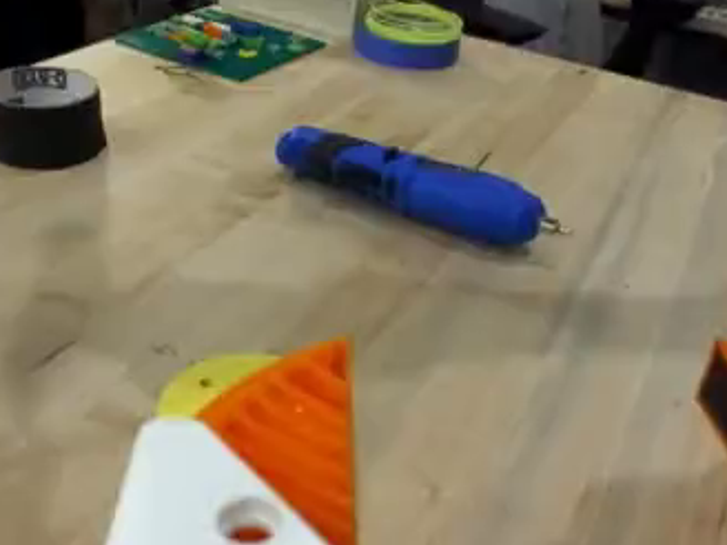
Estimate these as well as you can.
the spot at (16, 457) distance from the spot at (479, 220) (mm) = 335
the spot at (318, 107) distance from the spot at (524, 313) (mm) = 343
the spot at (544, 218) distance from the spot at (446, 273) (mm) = 123
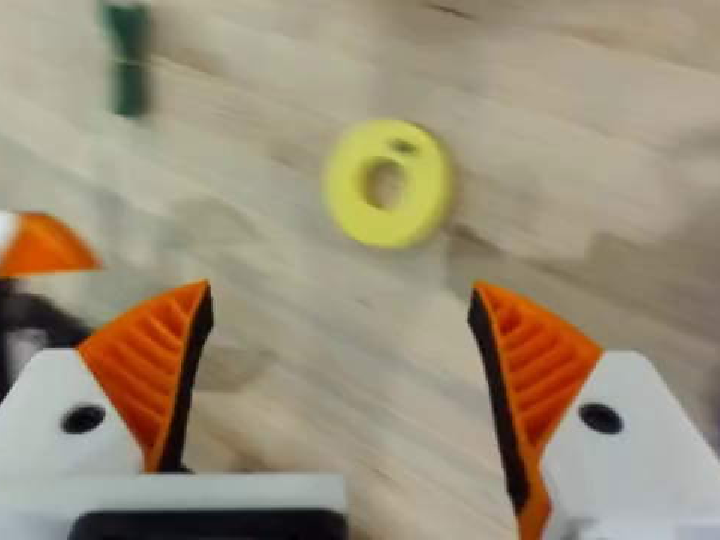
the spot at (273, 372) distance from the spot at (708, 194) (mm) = 337
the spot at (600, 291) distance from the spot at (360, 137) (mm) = 187
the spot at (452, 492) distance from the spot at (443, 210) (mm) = 213
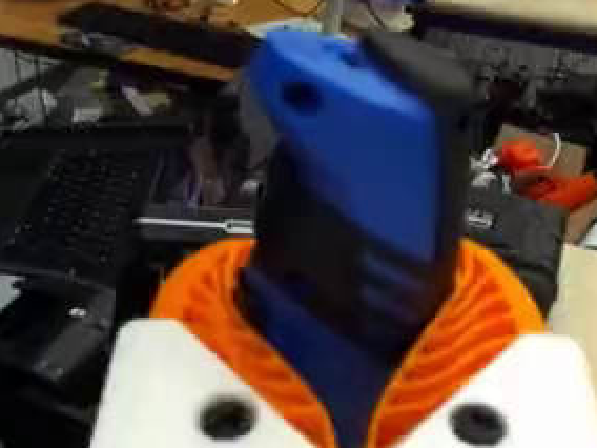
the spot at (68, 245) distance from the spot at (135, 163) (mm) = 186
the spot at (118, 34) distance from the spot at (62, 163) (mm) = 814
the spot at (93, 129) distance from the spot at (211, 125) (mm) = 173
